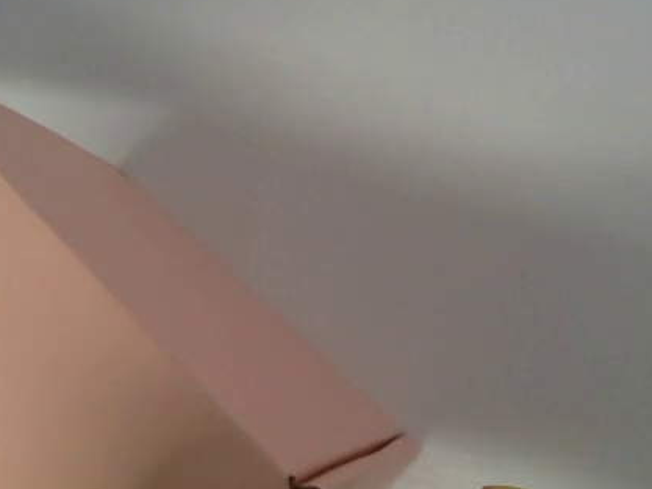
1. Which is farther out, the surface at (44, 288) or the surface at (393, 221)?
surface at (393, 221)
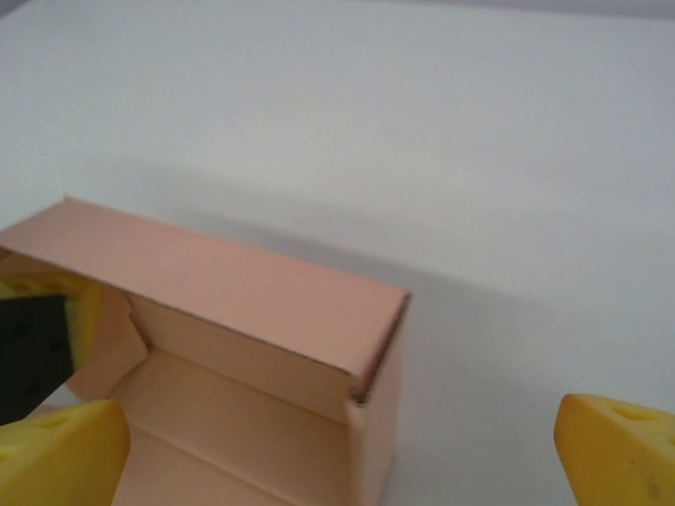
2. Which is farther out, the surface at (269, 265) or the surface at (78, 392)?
surface at (78, 392)
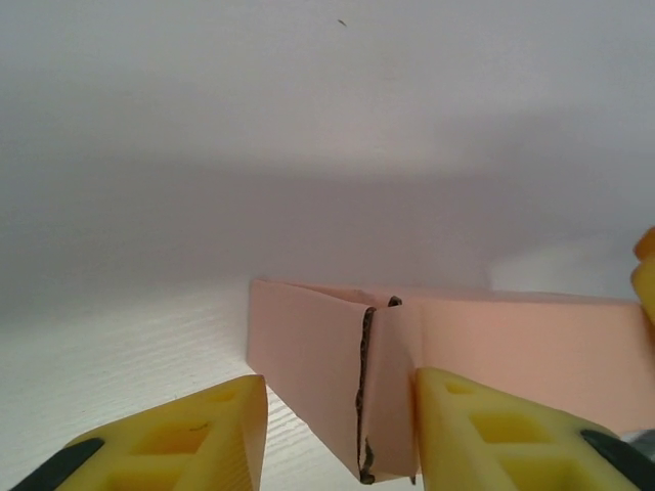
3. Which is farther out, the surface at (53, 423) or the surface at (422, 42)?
surface at (422, 42)
